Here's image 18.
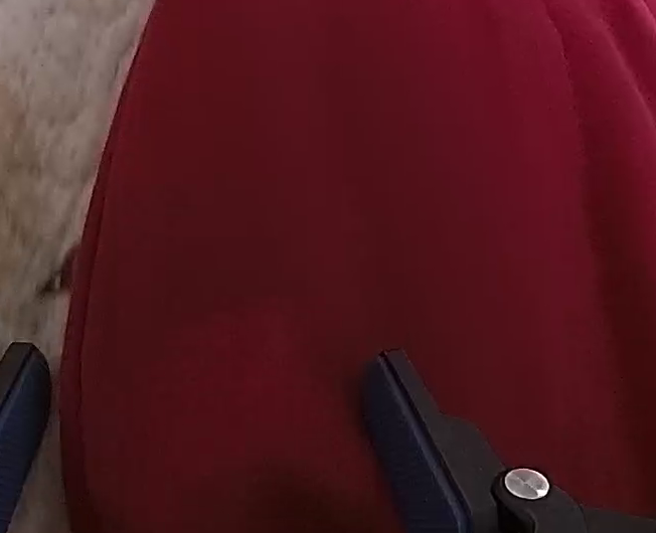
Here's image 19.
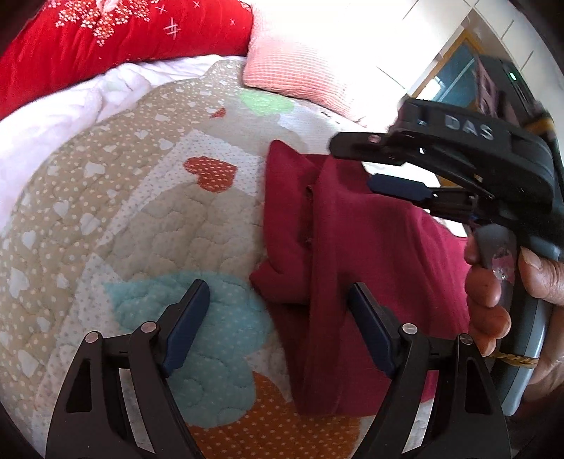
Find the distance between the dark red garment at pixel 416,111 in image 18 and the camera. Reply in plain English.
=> It's roughly 15.6 centimetres from the lens.
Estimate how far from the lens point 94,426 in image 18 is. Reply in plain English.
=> It's 10.0 centimetres away.
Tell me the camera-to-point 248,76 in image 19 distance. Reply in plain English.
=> Depth: 26.5 centimetres.
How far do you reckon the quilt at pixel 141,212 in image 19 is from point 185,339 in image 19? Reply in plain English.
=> About 8.5 centimetres.
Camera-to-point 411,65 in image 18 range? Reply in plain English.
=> 16.2 centimetres, roughly.
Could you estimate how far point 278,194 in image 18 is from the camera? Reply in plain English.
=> Roughly 13.0 centimetres from the viewpoint.
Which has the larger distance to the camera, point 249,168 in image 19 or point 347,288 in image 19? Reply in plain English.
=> That's point 249,168 in image 19.
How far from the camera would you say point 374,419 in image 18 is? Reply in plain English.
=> About 11.2 centimetres.
